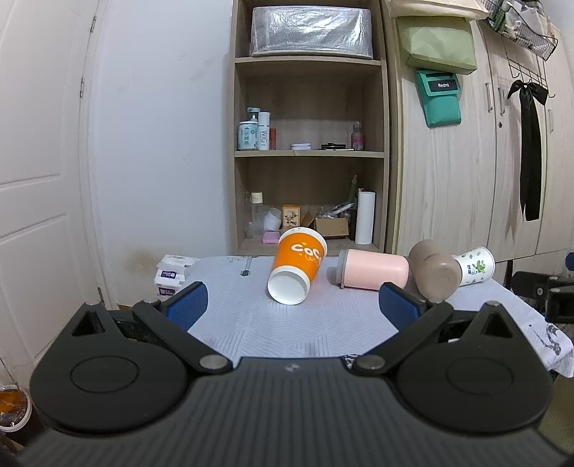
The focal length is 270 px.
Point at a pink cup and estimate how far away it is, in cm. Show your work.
Location: (359, 269)
Endpoints: (371, 289), (373, 252)
Size in pixels = √((373 - 371)² + (289 - 252)²) = 37 px
Real size ≈ 5.9 cm
Depth = focal length · real size / size in pixels = 270 · 5.9 / 37 = 43.1 cm
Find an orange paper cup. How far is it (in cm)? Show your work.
Location: (301, 250)
Endpoints: (275, 256), (316, 275)
Size in pixels = √((316 - 275)² + (275 - 256)²) = 45 px
Real size ≈ 6.8 cm
Depth = focal length · real size / size in pixels = 270 · 6.8 / 45 = 40.8 cm
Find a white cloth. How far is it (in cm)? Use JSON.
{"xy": [242, 322], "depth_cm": 32.6}
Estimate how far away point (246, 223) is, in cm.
93.5
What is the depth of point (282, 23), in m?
0.650
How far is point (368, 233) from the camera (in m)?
0.883
